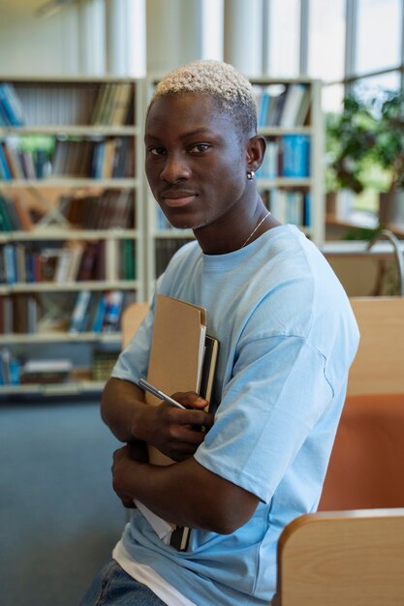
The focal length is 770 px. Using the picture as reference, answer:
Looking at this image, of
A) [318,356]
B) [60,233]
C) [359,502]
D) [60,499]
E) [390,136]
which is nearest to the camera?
[318,356]

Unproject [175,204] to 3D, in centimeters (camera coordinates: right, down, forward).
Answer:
(-4, -15, 114)

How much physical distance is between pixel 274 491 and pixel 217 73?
601mm

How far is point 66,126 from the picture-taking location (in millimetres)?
4328

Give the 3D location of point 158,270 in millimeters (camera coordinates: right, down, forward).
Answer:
(-255, -190, 4531)

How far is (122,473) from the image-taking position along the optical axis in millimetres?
1205

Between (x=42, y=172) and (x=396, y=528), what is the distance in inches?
152

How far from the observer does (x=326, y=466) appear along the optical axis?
1.14m

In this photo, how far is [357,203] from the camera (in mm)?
7512

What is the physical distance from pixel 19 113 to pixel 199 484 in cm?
368

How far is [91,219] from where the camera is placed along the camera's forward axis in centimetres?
445

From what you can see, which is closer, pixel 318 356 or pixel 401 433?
pixel 318 356

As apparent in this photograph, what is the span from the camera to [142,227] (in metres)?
4.45

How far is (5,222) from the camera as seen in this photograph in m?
4.34

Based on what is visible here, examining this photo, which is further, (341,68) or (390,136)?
(341,68)

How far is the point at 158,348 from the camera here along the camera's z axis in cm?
132

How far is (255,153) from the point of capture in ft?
3.85

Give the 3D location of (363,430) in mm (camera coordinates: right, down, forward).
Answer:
(312, 245, 1489)

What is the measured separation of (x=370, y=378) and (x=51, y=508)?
1.64 meters

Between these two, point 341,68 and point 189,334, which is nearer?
point 189,334

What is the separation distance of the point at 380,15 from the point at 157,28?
2.23 m

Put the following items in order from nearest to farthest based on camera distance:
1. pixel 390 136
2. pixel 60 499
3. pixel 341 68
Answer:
pixel 60 499, pixel 390 136, pixel 341 68

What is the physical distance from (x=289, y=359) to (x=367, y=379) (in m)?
0.94
